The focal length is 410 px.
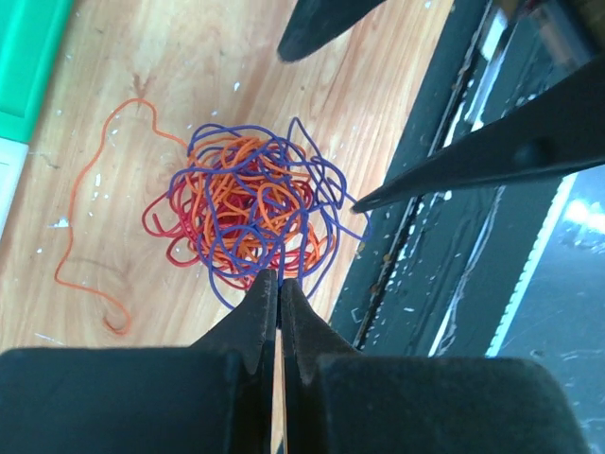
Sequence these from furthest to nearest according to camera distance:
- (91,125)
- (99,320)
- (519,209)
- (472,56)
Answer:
(519,209) → (472,56) → (99,320) → (91,125)

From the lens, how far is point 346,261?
348 millimetres

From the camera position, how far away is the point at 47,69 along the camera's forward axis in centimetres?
25.5

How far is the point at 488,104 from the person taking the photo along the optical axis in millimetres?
351

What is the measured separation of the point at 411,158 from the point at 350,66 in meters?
0.092

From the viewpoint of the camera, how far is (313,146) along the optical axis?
0.326m

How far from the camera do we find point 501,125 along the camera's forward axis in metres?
0.106

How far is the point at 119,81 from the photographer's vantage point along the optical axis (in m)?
0.291

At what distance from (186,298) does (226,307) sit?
0.033 m

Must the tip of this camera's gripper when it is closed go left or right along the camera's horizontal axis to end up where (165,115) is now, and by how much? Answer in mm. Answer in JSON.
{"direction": "left", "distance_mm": 94}

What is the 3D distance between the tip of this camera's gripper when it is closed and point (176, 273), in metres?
0.196

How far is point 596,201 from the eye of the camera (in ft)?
1.257

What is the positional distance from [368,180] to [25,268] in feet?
0.908

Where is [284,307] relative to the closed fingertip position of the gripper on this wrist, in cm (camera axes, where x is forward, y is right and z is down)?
(-4.0, 0.4, 0.2)

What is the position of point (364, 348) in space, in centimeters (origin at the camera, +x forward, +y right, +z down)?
(36.5, 5.4, 10.8)

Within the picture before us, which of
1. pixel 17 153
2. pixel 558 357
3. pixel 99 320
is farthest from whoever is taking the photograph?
pixel 558 357

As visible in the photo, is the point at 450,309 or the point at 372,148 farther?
the point at 450,309

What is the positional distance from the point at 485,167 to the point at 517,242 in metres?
0.298

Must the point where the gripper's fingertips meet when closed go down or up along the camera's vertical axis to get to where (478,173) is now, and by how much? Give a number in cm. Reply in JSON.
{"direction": "up", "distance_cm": 3.5}

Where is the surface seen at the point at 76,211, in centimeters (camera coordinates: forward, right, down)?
(29.8, -17.1, -1.2)

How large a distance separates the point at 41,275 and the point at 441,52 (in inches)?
14.30

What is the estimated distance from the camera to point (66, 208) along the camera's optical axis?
11.68 inches

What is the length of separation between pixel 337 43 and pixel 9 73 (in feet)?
0.740

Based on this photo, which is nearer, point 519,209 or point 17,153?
point 17,153

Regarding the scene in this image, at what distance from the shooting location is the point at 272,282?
0.431 feet

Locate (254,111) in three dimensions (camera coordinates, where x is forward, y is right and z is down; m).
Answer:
(0.313, -0.037, -0.089)

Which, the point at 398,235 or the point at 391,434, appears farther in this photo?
the point at 398,235
